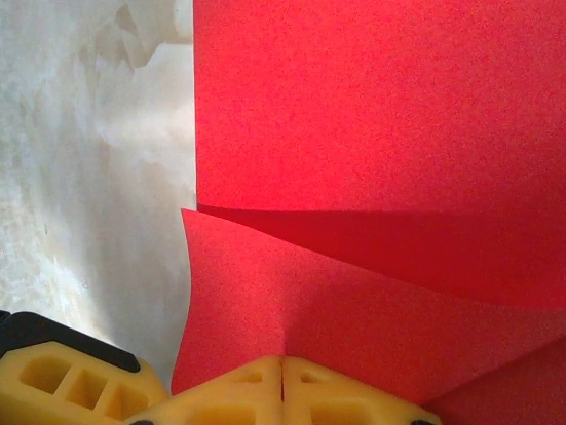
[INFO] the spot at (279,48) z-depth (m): 0.08
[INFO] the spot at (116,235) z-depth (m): 0.15
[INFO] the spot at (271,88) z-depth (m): 0.09
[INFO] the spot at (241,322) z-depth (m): 0.10
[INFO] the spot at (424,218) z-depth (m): 0.07
